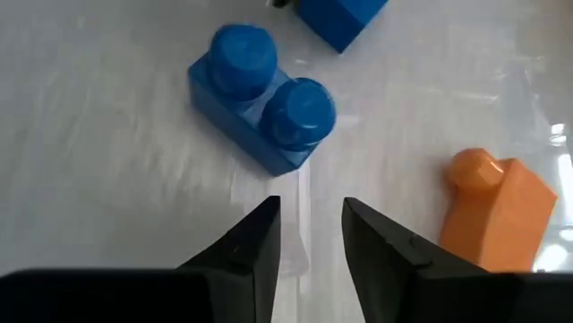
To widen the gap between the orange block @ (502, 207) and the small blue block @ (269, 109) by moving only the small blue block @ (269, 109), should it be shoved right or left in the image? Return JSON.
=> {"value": "left"}
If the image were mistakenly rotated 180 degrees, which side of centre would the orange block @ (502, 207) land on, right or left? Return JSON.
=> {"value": "left"}
